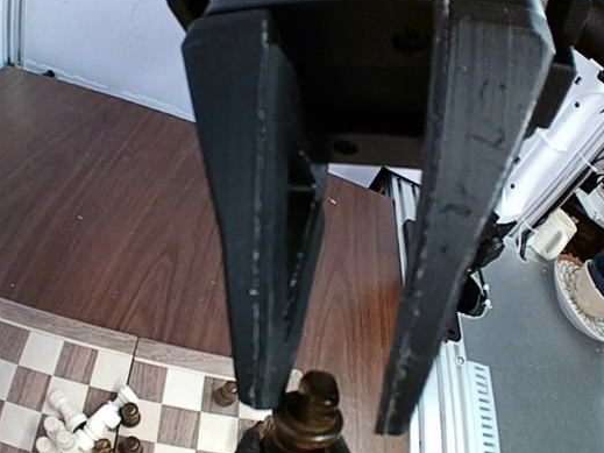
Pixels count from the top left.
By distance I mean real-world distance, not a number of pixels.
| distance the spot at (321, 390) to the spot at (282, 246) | 3.2 cm |
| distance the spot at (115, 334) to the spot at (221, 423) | 10.9 cm |
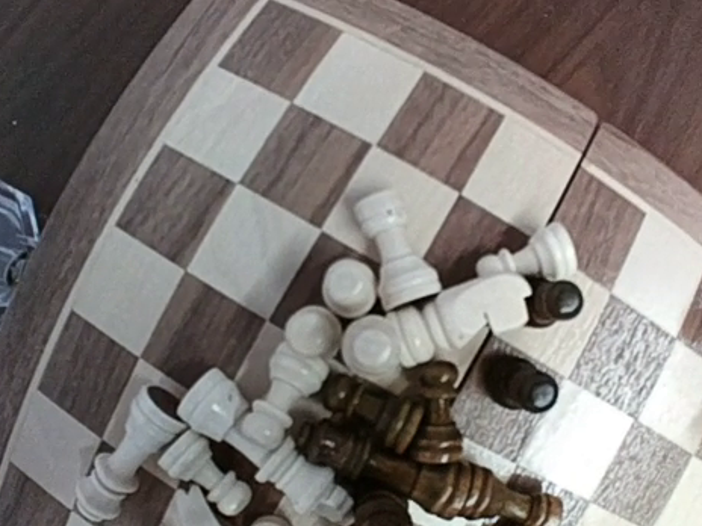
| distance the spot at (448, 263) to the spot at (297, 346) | 5.3 cm |
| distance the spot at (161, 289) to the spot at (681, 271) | 16.8 cm |
